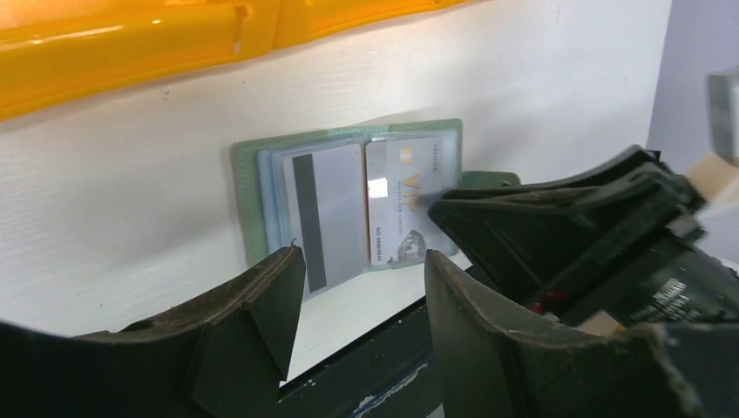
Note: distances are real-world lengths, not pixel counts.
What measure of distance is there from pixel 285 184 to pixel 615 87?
1.500 ft

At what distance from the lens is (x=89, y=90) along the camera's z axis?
12.8 centimetres

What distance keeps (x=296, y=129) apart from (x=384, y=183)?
68mm

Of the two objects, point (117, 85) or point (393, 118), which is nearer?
point (117, 85)

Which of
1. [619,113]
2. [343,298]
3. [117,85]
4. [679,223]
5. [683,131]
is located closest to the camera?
[117,85]

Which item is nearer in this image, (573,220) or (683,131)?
(573,220)

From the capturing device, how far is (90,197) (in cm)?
16.1

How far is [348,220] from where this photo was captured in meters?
0.242

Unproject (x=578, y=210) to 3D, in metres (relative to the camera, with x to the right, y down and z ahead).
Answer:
(0.101, -0.002, 0.187)

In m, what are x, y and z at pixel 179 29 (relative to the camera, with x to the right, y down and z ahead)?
(-0.067, -0.064, 0.129)

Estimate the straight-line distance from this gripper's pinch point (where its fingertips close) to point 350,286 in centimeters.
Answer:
12.9

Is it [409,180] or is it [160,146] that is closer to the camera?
[160,146]

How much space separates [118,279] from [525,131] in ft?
1.126

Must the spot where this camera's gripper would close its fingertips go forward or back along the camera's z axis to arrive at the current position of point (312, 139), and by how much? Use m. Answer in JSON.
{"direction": "forward", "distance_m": 0.073}

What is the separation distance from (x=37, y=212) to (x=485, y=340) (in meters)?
0.180

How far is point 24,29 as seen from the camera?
0.107 meters

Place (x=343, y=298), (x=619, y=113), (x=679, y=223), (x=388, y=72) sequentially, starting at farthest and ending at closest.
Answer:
1. (x=619, y=113)
2. (x=343, y=298)
3. (x=388, y=72)
4. (x=679, y=223)

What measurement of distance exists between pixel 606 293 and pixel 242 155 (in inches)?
7.79

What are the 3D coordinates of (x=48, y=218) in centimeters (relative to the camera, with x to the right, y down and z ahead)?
(-13.5, 0.2, 15.4)

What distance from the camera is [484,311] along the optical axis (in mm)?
83

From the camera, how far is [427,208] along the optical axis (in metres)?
0.268

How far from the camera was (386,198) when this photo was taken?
25.3cm

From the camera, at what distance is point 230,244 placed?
206mm

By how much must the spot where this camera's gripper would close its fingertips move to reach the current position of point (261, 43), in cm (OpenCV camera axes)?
(-4.2, -8.7, 0.6)

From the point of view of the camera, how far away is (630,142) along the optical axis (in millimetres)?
549

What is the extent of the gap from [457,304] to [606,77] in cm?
47.6

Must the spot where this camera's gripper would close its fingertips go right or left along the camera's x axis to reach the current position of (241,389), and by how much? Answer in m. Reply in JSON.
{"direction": "left", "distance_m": 0.025}
